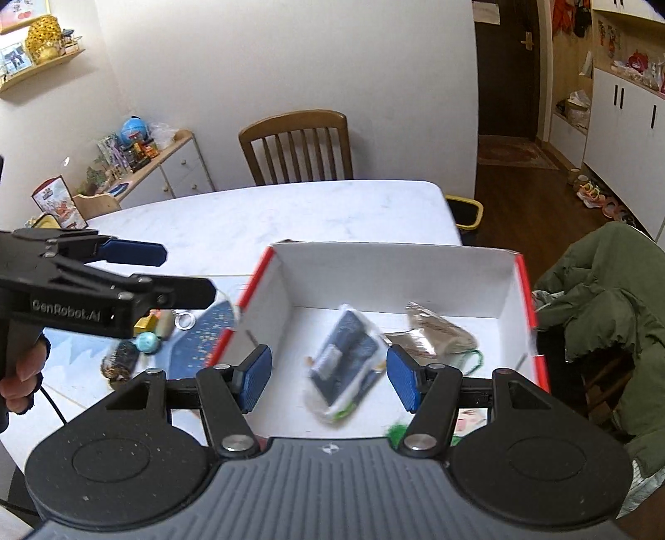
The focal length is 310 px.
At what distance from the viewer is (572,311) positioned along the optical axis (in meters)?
0.519

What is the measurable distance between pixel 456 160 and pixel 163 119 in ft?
4.615

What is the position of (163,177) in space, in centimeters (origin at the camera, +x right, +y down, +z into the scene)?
(-68.7, -41.4, 110.6)

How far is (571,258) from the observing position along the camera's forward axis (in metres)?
0.530

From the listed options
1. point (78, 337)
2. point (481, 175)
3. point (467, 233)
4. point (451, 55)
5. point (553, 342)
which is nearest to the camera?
point (78, 337)

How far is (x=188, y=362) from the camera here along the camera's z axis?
38.6cm

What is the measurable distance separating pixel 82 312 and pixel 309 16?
4.184ft

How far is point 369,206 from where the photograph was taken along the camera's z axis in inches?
22.60

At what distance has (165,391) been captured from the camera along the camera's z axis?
2.93 inches

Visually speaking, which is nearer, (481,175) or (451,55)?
(451,55)

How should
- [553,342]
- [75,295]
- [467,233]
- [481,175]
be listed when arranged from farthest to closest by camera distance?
[481,175]
[467,233]
[553,342]
[75,295]

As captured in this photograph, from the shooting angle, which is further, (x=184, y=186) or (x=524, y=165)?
(x=524, y=165)

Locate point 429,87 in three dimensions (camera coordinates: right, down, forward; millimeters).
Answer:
(399, -760, 1027)

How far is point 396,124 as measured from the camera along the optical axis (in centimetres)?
116.9

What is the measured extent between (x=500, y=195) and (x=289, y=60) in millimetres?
1566

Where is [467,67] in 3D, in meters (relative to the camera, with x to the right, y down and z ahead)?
(0.544, -0.826, 0.931)

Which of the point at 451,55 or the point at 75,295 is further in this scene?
the point at 451,55

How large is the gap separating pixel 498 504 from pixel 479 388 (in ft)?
0.165

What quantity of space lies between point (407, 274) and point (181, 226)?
1.827 ft

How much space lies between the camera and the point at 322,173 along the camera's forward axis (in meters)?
1.263

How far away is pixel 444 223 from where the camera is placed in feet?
1.650

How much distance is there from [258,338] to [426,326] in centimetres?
17.9

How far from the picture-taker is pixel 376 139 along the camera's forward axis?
4.043 ft
